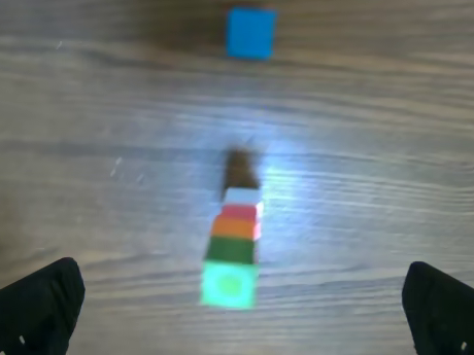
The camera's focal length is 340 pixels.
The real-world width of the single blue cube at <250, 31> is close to 2.9 cm.
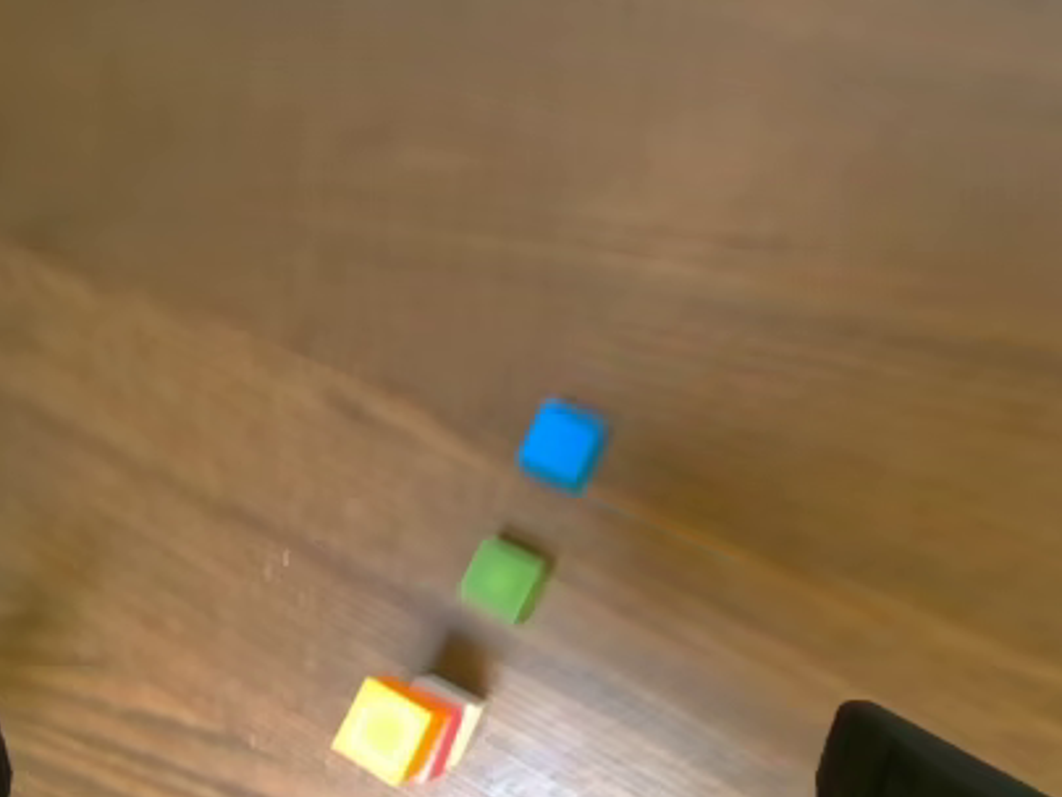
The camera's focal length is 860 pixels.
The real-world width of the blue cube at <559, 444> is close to 3.2 cm.
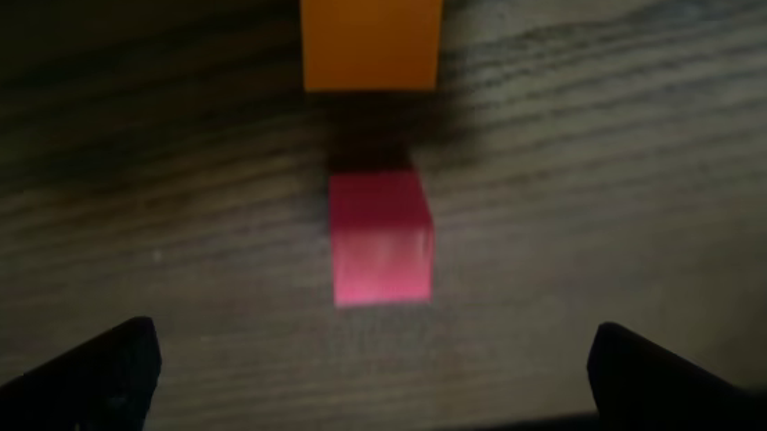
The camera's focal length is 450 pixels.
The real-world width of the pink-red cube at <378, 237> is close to 2.5 cm.
